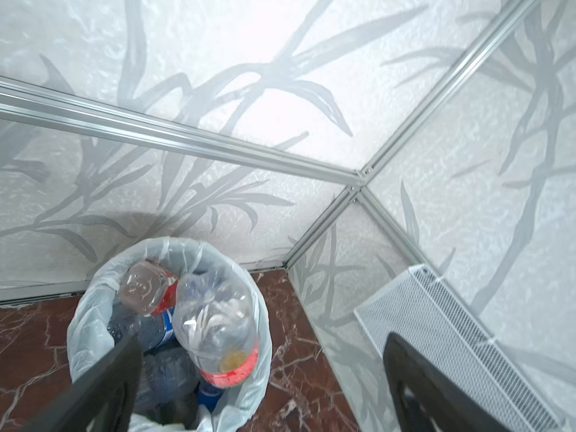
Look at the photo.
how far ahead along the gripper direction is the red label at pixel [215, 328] 7.0 in
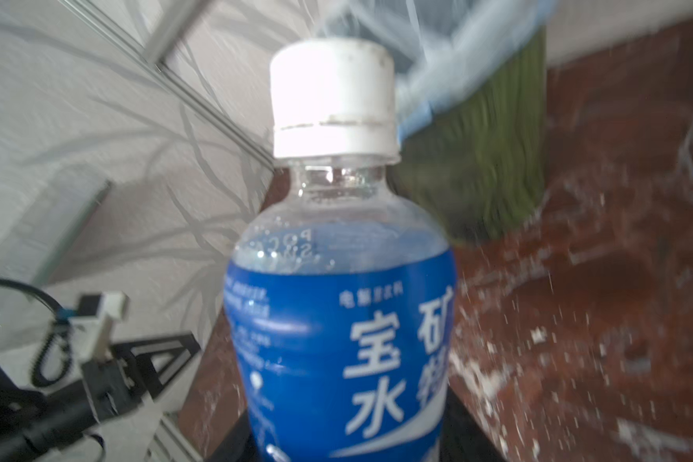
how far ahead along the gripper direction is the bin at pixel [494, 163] 7.3 in
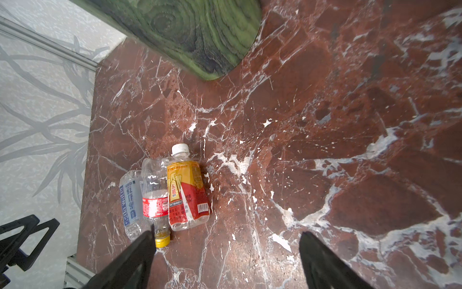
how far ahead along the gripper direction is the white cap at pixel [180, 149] 7.9 in
